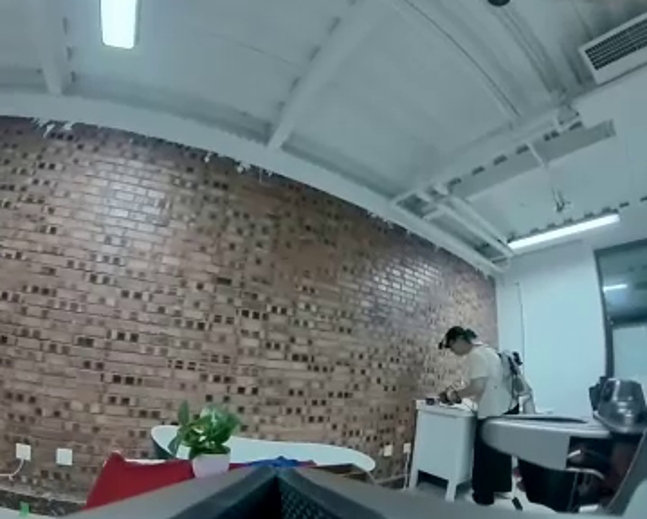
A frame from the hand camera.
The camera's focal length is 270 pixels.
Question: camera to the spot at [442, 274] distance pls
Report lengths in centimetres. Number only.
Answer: 323.9

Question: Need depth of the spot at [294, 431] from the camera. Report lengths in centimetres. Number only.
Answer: 166.7

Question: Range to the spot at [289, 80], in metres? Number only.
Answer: 1.992

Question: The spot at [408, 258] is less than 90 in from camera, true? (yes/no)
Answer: no

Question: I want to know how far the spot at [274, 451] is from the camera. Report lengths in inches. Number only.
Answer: 57.0

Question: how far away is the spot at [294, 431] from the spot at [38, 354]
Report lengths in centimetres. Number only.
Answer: 174.3

